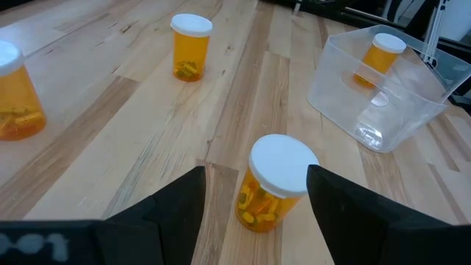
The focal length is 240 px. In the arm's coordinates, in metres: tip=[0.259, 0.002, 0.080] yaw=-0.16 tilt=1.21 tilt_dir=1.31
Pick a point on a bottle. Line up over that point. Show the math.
Bottle: pixel (271, 187)
Going straight down, the gripper lands at: (221, 256)
Gap right in the picture ≈ 0.017 m
Gap up in the picture ≈ 0.016 m
Picture right, in the arm's axes = (cos(yaw), sin(yaw)) = (cos(-0.16), sin(-0.16)) = (0.987, -0.159)
Picture up, in the arm's axes = (-sin(yaw), cos(yaw)) = (0.159, 0.987)
Move = gap right × picture right + gap up × picture up = 0.017 × (0.987, -0.159) + 0.016 × (0.159, 0.987) = (0.019, 0.013) m
New position = tip + move = (0.259, 0.002) + (0.019, 0.013) = (0.278, 0.015) m
Length of the move = √(0.019² + 0.013²) = 0.023 m
Lined up to begin with (within 0.02 m)? 0.023 ≥ 0.02, so no
